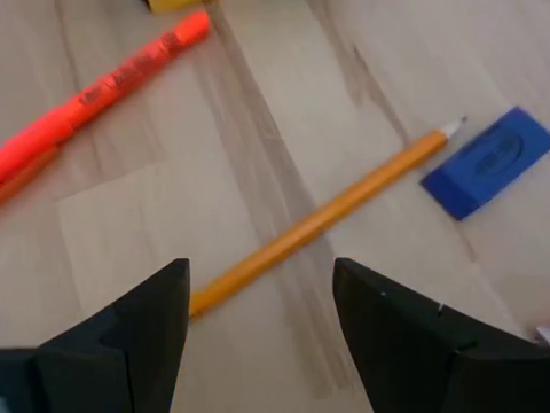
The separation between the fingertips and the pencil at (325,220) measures 1.6 inches.
